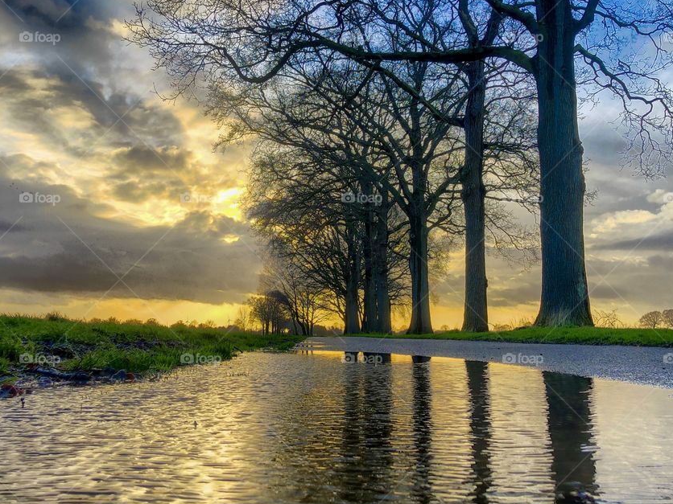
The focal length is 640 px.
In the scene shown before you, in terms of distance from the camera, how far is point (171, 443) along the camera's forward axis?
3.48m

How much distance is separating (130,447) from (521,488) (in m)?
1.98

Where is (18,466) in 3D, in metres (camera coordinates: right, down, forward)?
(-1.45, 0.98, 2.94)

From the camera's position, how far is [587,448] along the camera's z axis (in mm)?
3456

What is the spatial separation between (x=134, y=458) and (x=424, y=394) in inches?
135

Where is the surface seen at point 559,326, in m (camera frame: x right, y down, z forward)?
(5.20, 1.74, 14.83)

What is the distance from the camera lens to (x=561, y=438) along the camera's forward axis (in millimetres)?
3711

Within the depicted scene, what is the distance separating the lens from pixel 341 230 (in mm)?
39679

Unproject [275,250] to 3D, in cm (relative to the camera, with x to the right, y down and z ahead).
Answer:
(-314, -8, 3318)

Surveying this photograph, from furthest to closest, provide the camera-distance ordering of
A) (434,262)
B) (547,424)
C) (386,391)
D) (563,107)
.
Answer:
(434,262) > (563,107) > (386,391) > (547,424)

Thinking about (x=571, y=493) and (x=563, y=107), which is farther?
(x=563, y=107)

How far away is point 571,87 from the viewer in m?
15.8

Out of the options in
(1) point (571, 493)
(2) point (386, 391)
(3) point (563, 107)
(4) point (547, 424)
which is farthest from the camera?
(3) point (563, 107)

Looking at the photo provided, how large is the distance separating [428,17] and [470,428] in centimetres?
1800

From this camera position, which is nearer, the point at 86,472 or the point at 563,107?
the point at 86,472

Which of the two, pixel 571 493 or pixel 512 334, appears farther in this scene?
pixel 512 334

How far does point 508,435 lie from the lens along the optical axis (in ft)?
12.5

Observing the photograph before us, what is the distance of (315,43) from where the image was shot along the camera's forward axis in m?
15.8

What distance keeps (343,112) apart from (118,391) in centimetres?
1389

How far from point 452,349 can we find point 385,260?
1790 centimetres

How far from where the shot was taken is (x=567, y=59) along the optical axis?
15.9 meters

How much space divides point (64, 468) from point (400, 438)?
181 cm

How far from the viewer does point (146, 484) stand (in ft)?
8.64
